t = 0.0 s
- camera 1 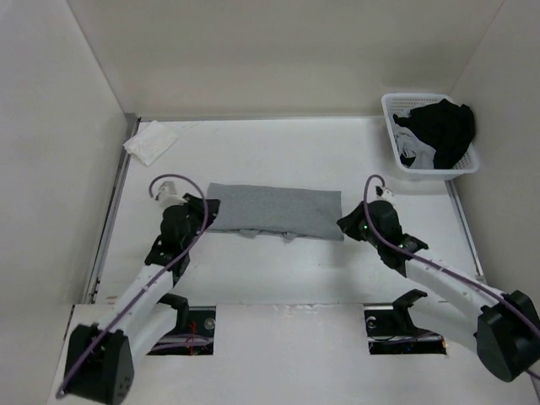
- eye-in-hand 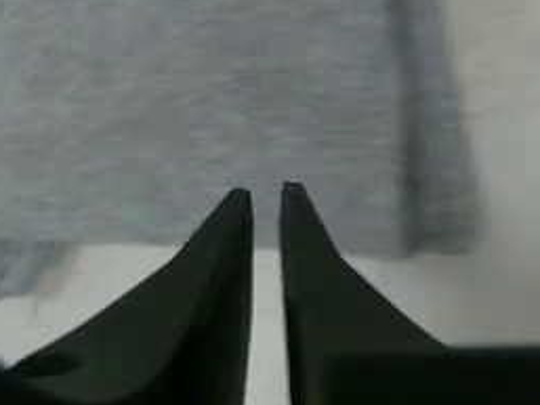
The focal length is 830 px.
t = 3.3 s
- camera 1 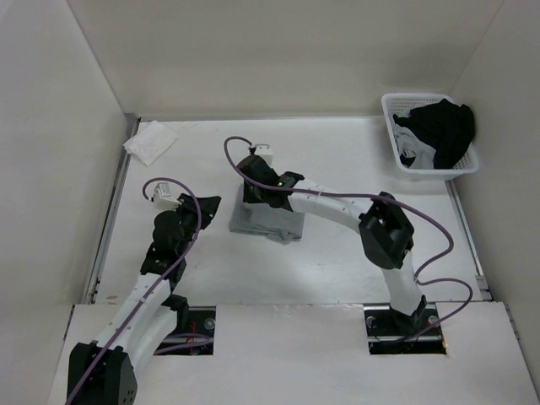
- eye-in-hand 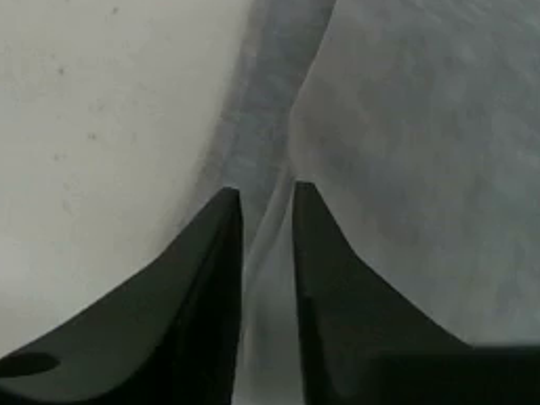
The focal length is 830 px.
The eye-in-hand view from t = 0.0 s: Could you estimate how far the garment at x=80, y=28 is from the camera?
28.0 centimeters
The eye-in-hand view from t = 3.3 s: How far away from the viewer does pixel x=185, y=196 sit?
26.5 centimeters
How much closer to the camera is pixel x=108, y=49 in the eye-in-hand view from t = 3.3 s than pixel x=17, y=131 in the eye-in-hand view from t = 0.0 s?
4.4 centimeters
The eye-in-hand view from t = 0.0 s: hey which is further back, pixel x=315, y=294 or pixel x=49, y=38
pixel x=49, y=38
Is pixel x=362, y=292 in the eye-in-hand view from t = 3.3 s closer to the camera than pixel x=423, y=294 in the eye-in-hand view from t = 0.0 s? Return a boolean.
true
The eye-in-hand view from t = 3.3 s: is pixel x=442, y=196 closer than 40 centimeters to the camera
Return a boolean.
true
